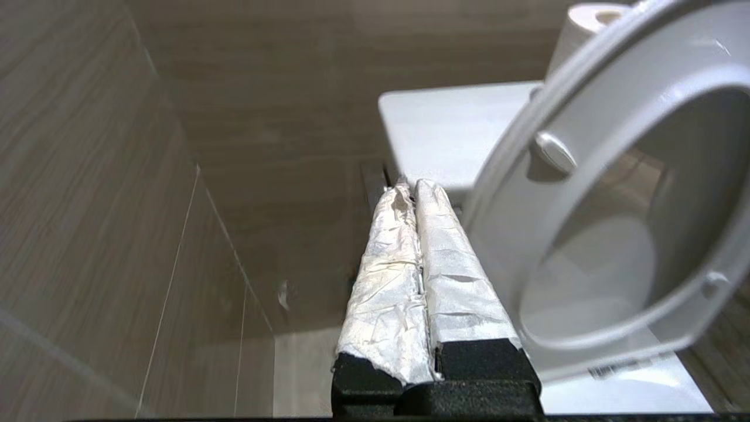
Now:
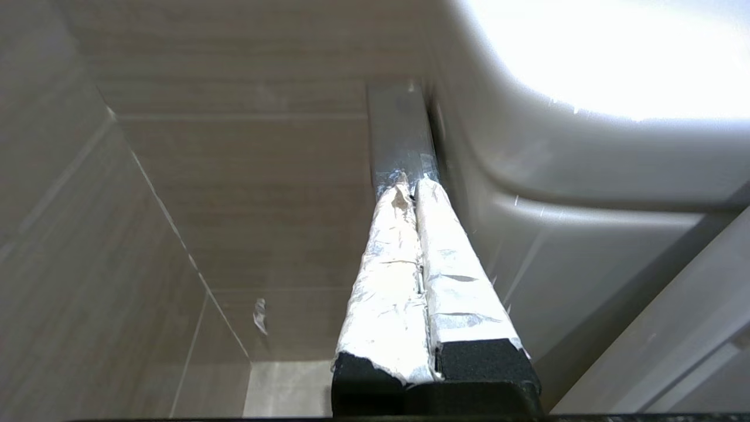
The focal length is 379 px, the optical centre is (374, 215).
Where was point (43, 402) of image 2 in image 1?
[196, 331]
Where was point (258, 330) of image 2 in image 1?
[281, 307]
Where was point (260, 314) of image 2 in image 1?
[283, 293]
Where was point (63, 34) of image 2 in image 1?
[179, 132]
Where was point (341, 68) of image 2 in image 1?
[333, 134]
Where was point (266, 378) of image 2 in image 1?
[287, 346]
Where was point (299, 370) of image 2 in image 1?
[311, 338]
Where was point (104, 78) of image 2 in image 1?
[195, 151]
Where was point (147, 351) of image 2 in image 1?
[225, 315]
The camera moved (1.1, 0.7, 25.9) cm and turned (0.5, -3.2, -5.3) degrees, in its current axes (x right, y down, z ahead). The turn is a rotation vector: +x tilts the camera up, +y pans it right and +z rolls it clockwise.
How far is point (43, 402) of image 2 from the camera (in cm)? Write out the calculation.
Same point in image 1: (196, 331)
Lens distortion: small
Corrected for the turn = (196, 331) rotated by (-0.5, 3.2, 5.3) degrees = (211, 316)
Shift in x = 211 - 43 = 168 px
Pixels from centre = 211 - 374 = -163 px
Depth = (focal length * move right - pixels from centre * move ahead) / shift = (379 * 1.1 - (-163) * 25.9) / 168 = (416.9 - (-4221.7)) / 168 = 4638.6 / 168 = 27.6 cm
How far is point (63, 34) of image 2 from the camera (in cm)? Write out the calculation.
Same point in image 1: (179, 132)
Lens distortion: small
Corrected for the turn = (179, 132) rotated by (-0.5, 3.2, 5.3) degrees = (213, 121)
Shift in x = 213 - 63 = 150 px
Pixels from centre = 213 - 374 = -161 px
Depth = (focal length * move right - pixels from centre * move ahead) / shift = (379 * 1.1 - (-161) * 25.9) / 150 = (416.9 - (-4169.9)) / 150 = 4586.8 / 150 = 30.6 cm
